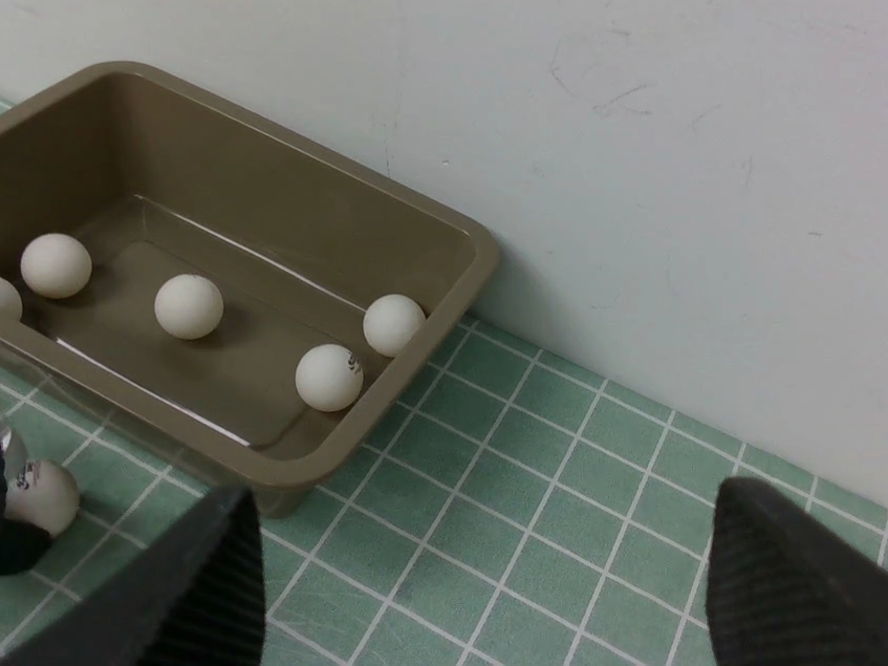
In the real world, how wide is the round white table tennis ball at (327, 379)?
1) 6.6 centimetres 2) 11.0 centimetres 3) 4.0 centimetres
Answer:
3
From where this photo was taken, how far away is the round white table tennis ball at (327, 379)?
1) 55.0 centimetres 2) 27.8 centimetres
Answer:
1
